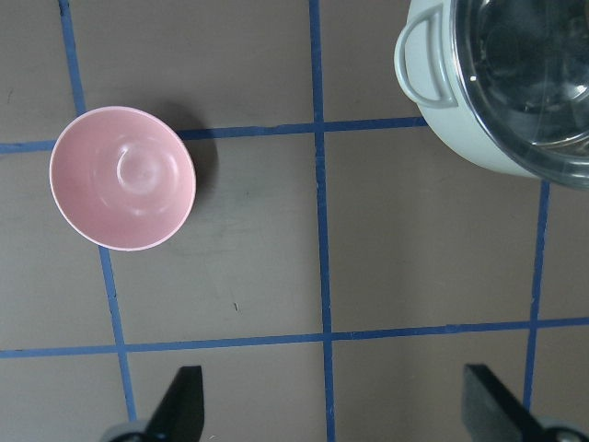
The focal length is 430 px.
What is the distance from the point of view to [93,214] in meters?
0.420

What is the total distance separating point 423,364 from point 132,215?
369 millimetres

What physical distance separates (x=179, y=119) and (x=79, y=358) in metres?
0.304

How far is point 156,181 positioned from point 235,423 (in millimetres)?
307

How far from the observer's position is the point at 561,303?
1.597 feet

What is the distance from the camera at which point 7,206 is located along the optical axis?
1.489ft

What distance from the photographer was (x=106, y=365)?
1.641 feet

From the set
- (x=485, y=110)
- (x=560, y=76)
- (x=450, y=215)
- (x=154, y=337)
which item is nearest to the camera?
(x=485, y=110)

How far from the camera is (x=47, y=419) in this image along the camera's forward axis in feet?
1.698

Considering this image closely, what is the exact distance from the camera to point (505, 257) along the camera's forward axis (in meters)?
0.473

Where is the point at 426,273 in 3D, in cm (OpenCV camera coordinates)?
(14.3, 5.9, 47.6)

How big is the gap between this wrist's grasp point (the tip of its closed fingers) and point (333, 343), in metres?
0.347

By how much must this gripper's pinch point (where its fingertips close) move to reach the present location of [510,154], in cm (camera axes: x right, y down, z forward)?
(14.6, -10.8, 15.6)

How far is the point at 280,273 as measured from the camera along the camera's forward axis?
18.69 inches

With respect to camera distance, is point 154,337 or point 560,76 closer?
point 560,76

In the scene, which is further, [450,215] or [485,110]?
[450,215]

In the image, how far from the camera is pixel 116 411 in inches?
20.30

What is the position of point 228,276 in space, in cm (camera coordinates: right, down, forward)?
(-7.8, 6.3, 47.5)

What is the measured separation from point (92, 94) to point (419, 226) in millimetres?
366

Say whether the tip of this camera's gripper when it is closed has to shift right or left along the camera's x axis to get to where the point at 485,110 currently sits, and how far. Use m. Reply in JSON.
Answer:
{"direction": "right", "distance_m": 0.124}

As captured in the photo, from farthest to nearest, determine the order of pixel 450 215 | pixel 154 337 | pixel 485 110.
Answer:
pixel 154 337, pixel 450 215, pixel 485 110

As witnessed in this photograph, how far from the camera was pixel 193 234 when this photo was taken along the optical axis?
1.519ft

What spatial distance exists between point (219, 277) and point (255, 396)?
156 millimetres

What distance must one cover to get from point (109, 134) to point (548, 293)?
50.0cm

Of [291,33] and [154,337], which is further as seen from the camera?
[154,337]

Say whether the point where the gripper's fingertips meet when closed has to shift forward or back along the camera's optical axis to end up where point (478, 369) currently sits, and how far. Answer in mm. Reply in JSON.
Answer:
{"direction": "back", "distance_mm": 23}

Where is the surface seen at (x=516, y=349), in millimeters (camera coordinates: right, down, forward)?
(257, 152, 500)
